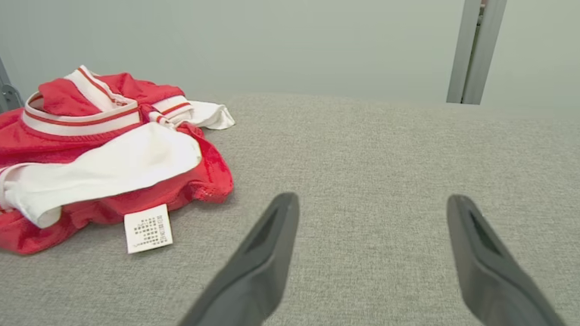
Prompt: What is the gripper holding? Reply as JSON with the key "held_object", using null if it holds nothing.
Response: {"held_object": null}

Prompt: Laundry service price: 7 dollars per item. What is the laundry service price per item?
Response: 7 dollars

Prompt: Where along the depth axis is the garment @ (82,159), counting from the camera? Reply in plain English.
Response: About 28.6 centimetres.

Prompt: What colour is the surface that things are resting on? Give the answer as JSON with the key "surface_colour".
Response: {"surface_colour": "grey"}

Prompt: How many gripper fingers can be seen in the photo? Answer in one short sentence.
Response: Two gripper fingers can be seen.

